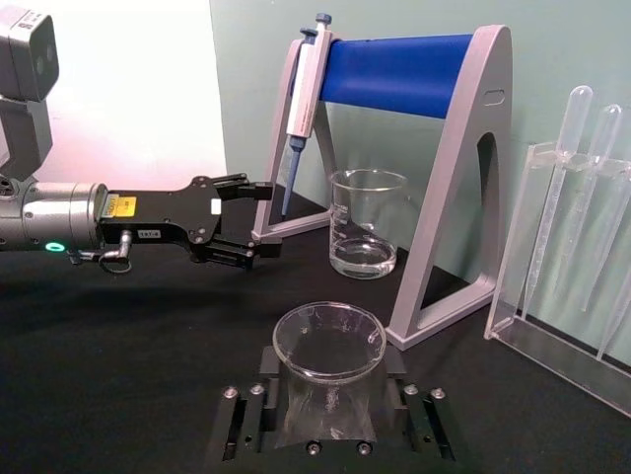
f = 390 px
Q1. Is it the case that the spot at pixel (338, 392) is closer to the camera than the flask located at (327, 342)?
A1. yes

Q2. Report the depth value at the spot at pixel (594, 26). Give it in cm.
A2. 31.2cm

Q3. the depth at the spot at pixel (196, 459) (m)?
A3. 0.260m

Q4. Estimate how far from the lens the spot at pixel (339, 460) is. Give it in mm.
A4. 97mm

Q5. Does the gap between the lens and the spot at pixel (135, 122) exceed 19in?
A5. yes

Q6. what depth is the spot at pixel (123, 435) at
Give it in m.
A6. 0.277m

